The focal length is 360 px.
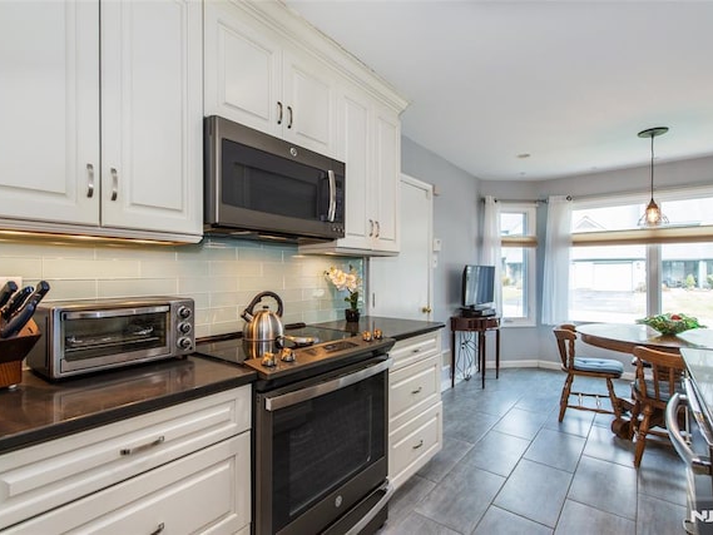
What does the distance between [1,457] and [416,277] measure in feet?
9.82

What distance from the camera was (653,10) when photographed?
175 centimetres

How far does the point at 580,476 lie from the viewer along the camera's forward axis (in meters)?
2.34

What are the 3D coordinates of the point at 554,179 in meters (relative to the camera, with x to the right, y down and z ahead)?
(2.80, -1.24, 5.08)

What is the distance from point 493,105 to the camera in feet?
9.35

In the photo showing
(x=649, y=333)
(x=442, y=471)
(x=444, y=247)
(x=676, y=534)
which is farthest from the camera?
(x=444, y=247)

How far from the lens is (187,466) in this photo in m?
1.17

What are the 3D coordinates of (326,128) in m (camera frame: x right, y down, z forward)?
(-0.17, -0.79, 2.08)

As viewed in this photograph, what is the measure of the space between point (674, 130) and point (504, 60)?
227 centimetres

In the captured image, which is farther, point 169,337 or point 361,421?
point 361,421

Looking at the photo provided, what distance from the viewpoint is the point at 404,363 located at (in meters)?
2.19

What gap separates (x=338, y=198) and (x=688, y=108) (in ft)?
9.69

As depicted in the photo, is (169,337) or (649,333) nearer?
(169,337)

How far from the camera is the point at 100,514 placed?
0.99 metres

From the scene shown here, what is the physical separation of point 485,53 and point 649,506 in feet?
9.15

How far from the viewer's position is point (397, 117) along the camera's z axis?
2.68m

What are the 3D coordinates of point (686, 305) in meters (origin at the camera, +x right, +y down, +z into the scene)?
(3.92, 0.44, 4.23)

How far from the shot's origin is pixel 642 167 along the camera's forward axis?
175 inches

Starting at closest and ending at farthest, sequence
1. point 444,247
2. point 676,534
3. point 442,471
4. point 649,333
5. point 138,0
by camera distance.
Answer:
point 138,0 → point 676,534 → point 442,471 → point 649,333 → point 444,247

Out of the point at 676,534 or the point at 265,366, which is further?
the point at 676,534

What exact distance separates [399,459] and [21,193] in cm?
210

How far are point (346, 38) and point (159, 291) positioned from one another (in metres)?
1.65

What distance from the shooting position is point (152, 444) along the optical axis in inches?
42.5
